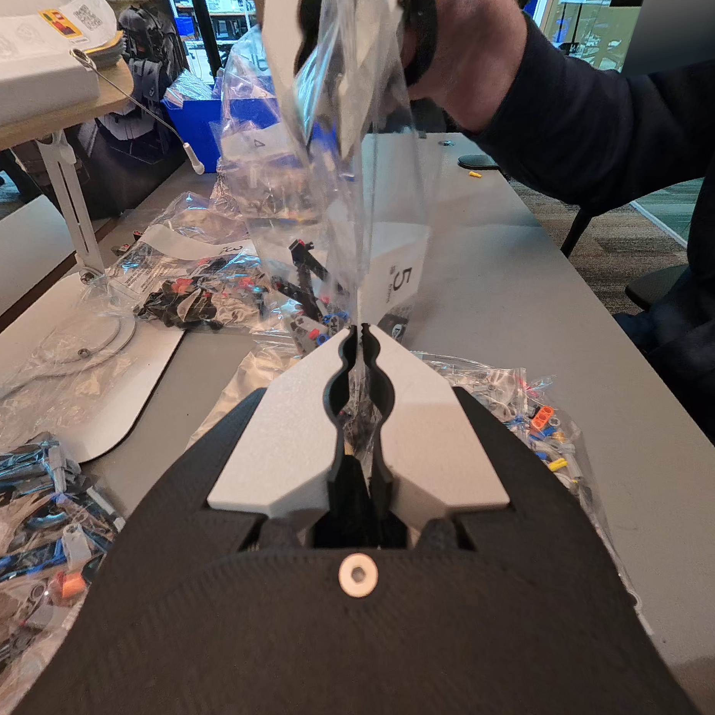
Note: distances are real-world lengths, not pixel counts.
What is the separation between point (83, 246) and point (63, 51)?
0.468 ft

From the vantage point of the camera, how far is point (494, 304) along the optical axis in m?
0.309

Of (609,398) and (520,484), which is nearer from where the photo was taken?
(520,484)

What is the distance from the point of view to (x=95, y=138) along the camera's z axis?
0.409 metres

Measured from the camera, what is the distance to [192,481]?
0.222 ft

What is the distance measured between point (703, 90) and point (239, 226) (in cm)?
50.4

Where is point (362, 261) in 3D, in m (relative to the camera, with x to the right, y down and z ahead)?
(0.002, -0.045, 0.143)

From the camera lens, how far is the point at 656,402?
0.231m

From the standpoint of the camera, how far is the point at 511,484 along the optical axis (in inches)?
2.61

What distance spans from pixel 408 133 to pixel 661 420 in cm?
25.9

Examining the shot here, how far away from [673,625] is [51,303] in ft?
1.728

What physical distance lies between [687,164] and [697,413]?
0.257 meters

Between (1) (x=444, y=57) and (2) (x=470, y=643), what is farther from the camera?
(1) (x=444, y=57)

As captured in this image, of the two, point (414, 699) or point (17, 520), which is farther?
point (17, 520)

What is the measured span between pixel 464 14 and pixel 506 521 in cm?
28.8

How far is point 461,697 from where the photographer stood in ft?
0.123

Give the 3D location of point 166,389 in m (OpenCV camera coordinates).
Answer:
(-0.152, 0.025, 0.248)

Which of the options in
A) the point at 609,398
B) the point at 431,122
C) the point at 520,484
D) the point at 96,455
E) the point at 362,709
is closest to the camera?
the point at 362,709

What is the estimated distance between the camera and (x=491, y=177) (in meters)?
0.525

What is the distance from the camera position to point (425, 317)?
0.977 feet

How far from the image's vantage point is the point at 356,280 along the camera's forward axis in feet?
0.475

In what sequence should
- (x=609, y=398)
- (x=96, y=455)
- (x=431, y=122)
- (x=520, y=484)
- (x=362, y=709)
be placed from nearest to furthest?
(x=362, y=709) < (x=520, y=484) < (x=96, y=455) < (x=609, y=398) < (x=431, y=122)

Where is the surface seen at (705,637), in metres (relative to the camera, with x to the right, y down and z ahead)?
(0.167, 0.134, 0.145)
